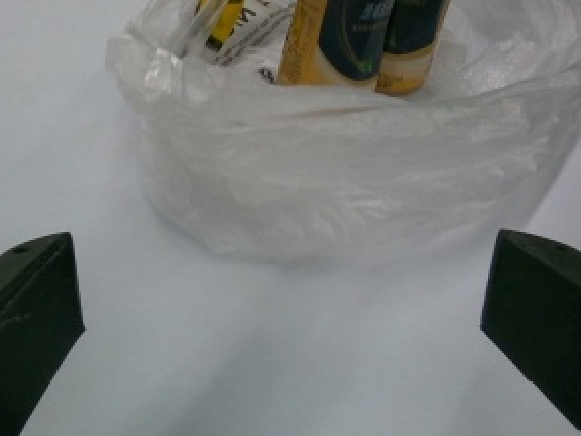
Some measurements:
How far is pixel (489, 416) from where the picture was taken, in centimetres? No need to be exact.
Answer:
approximately 17 cm
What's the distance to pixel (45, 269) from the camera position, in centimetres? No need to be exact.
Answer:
approximately 8 cm
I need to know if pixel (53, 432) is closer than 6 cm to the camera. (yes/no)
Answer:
no
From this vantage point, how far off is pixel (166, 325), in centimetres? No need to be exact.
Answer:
approximately 17 cm
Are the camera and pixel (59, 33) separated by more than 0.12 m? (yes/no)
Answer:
yes
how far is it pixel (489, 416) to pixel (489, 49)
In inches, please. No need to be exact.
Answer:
approximately 12 in
